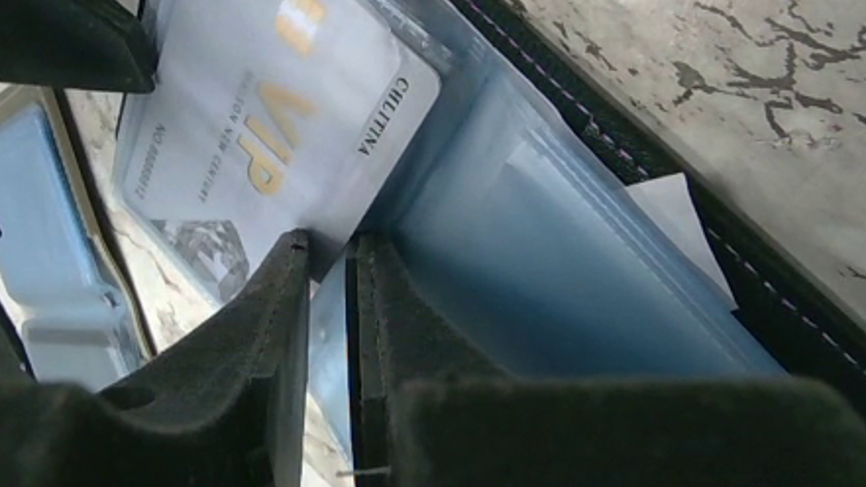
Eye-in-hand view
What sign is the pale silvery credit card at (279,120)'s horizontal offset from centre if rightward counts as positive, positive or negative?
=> negative
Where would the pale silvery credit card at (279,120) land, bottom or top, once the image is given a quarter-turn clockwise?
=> top
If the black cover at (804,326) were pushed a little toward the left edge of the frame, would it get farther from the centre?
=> no
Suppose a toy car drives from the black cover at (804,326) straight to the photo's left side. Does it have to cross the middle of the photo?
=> yes
